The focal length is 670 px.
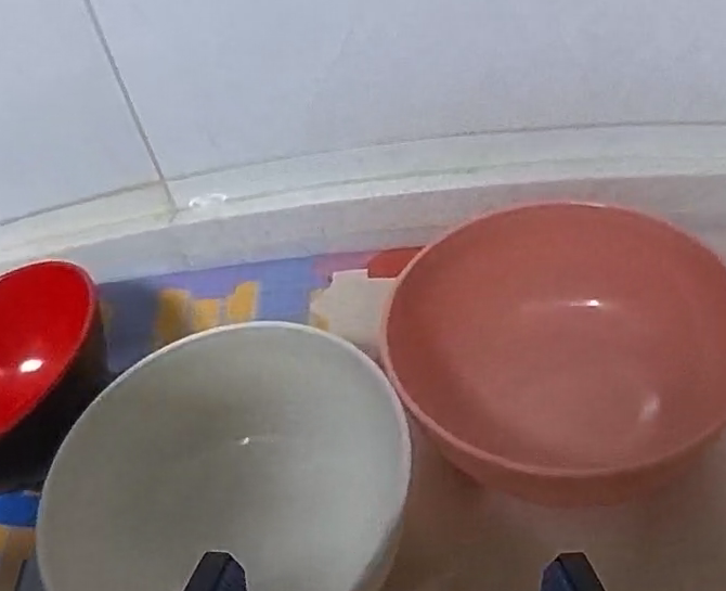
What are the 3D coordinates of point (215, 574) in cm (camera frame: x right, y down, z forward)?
(-2.4, 4.4, 9.9)

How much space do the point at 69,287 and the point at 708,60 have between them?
30.7cm

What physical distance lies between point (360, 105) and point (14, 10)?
0.178 metres

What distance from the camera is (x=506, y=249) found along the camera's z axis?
0.263 metres

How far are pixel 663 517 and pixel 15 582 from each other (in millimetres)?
265

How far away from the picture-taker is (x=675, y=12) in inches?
9.71

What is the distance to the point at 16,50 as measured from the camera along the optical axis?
288 mm

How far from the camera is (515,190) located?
30.5cm

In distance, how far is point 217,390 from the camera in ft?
0.806

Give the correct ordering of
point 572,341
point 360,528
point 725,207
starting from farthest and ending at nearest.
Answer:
point 725,207, point 572,341, point 360,528

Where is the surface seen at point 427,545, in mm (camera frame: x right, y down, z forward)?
(22, 87, 220)

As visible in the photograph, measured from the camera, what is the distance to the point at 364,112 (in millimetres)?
303

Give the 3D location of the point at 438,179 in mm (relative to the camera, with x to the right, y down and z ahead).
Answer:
(35, -56, 315)

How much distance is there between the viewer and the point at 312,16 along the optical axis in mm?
273

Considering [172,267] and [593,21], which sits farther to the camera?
[172,267]

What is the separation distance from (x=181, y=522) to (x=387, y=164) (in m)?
0.187

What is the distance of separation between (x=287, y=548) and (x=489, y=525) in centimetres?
7.3

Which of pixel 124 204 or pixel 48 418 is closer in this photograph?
pixel 48 418

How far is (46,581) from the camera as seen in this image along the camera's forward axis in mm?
180

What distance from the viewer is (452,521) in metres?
0.226

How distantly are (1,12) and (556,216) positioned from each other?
0.277 metres

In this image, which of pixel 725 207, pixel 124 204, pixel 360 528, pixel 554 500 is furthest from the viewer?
pixel 124 204
